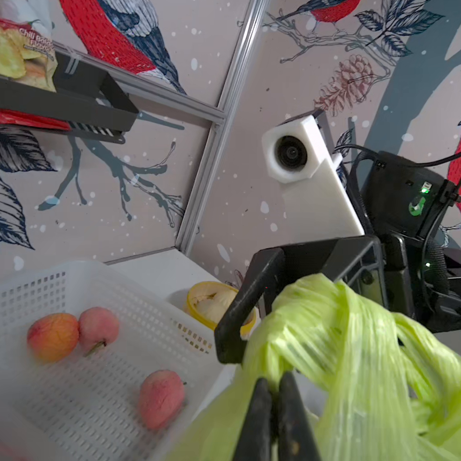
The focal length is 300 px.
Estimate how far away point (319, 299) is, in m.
0.114
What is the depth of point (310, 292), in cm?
11.9
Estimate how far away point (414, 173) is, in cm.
23.4
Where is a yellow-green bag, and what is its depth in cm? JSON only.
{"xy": [335, 343], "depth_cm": 10.5}
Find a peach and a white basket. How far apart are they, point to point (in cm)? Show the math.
Peach: at (53, 333), depth: about 44.9 cm
White basket: at (59, 410), depth: about 41.4 cm
Difference across the image: about 9.2 cm
Depth difference = 44.9 - 41.4 = 3.5 cm
Straight-line distance = sqrt(difference across the image^2 + depth difference^2) = sqrt(9.2^2 + 3.5^2) = 9.8 cm
